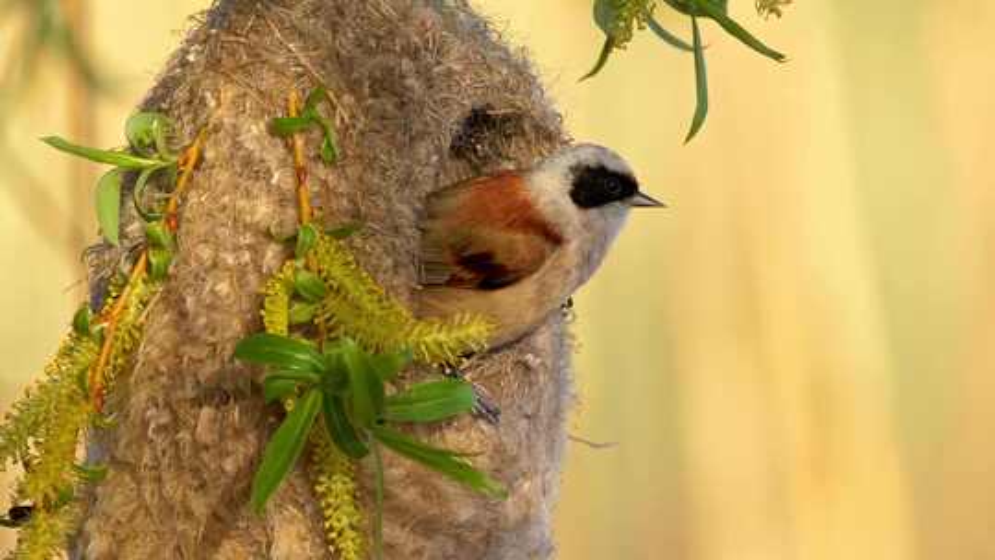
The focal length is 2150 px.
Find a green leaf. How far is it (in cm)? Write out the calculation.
Position in the image: (439, 461)
Opposite edges: (373, 428), (507, 494)
Apparent size = √((507 - 373)² + (494 - 428)²) = 149 px
Physical size ≈ 2.8 cm
Depth = focal length × physical size / apparent size = 2150 × 2.8 / 149 = 40.4 cm
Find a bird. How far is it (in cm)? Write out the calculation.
Position in the image: (524, 238)
Opposite edges: (415, 304), (632, 172)
Apparent size = √((632 - 415)² + (304 - 172)²) = 254 px
Physical size ≈ 5.8 cm
Depth = focal length × physical size / apparent size = 2150 × 5.8 / 254 = 49.1 cm
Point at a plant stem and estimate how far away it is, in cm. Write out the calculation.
Position in the image: (140, 273)
Opposite edges: (93, 402), (203, 129)
Apparent size = √((203 - 93)² + (402 - 129)²) = 294 px
Physical size ≈ 5.9 cm
Depth = focal length × physical size / apparent size = 2150 × 5.9 / 294 = 43.1 cm
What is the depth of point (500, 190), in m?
0.495
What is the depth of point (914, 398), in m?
0.650
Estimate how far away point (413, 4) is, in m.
0.475
